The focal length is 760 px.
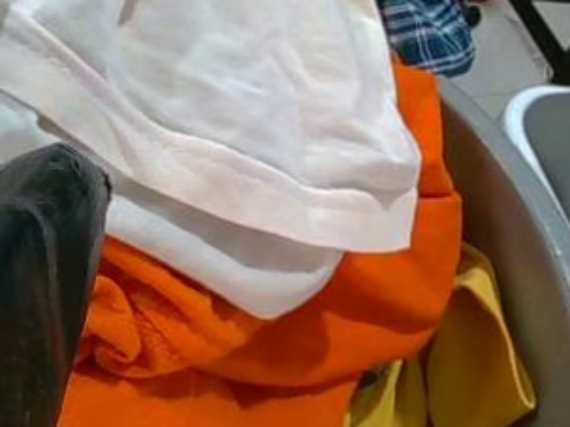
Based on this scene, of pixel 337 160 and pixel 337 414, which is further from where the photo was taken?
pixel 337 414

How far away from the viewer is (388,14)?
31.2cm

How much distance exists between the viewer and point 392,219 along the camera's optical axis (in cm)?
20.0

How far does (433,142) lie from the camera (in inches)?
10.20

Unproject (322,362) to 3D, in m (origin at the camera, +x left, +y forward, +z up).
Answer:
(-0.012, 0.231, -0.044)

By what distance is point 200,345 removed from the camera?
0.169 metres

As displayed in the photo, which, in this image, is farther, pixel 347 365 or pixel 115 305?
pixel 347 365

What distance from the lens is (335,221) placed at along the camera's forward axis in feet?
0.600

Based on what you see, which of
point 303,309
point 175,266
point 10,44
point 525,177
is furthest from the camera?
point 525,177

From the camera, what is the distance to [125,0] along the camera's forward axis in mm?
154

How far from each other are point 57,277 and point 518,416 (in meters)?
0.214

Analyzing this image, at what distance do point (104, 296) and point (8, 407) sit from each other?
0.086 metres

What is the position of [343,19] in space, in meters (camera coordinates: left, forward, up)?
(-0.016, 0.198, 0.052)

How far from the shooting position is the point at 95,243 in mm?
99

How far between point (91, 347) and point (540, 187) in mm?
201

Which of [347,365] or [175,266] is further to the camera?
[347,365]

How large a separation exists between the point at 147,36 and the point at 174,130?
0.067ft

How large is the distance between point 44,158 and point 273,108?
0.089m

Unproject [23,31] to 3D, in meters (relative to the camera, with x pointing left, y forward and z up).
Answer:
(0.050, 0.144, 0.035)

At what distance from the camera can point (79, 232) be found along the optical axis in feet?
0.299

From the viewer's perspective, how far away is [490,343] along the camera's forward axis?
273 millimetres

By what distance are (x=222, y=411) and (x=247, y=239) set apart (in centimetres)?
5.1

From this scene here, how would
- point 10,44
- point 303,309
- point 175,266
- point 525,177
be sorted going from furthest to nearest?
point 525,177
point 303,309
point 175,266
point 10,44
